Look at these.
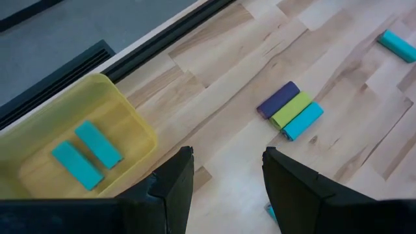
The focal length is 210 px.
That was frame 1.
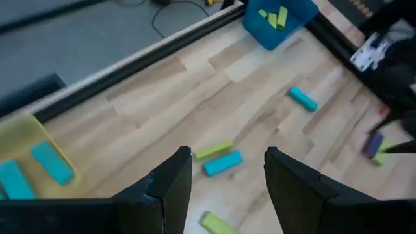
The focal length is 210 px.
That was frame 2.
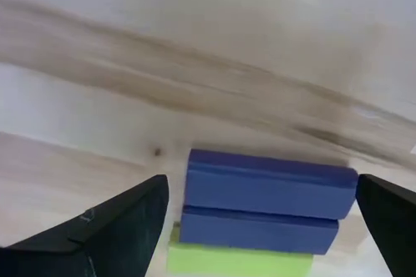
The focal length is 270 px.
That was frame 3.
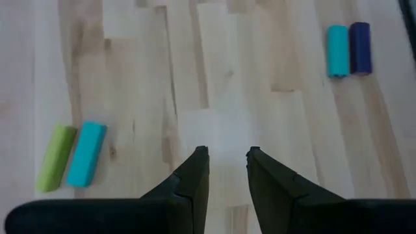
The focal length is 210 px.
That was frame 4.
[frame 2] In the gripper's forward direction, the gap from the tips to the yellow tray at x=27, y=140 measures 20.0 cm.
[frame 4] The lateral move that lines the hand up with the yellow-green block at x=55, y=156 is 18.8 cm left.
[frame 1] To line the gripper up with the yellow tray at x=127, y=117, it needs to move 13.7 cm left.
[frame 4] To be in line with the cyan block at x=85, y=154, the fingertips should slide 15.6 cm left.
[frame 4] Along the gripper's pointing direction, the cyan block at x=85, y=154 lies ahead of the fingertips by 11.8 cm.
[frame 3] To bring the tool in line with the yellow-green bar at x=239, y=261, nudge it left.
